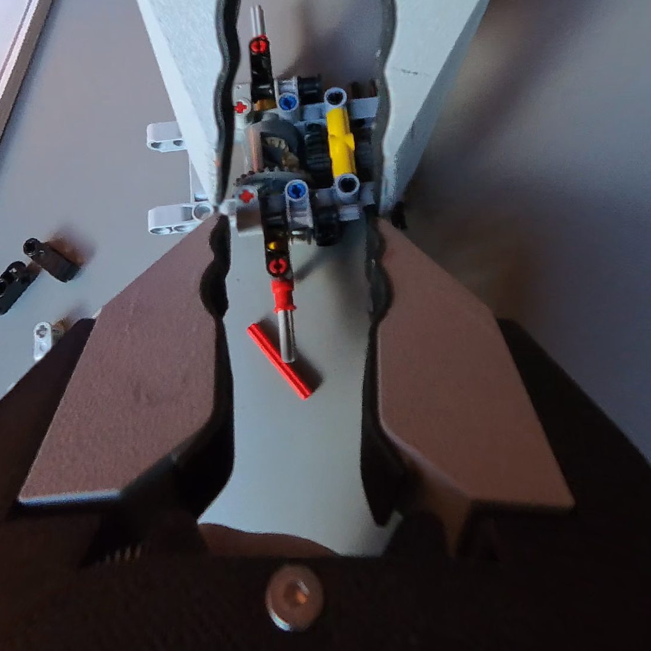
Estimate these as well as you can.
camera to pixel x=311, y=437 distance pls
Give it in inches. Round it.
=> 6in.
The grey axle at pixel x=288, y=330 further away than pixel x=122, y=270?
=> Nope.
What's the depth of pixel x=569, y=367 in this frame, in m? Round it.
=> 0.15m.
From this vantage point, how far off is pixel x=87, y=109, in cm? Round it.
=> 19cm.
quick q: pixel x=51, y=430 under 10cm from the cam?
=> Yep.
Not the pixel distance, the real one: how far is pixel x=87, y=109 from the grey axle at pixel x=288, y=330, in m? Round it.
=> 0.14m.
